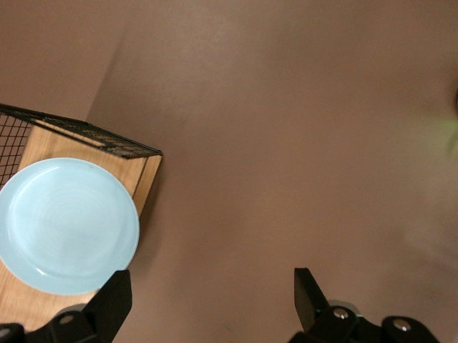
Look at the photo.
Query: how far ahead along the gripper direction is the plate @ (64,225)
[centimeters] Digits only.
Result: 21.2
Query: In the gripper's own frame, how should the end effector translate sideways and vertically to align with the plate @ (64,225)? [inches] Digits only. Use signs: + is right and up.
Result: (-8.5, -1.5)
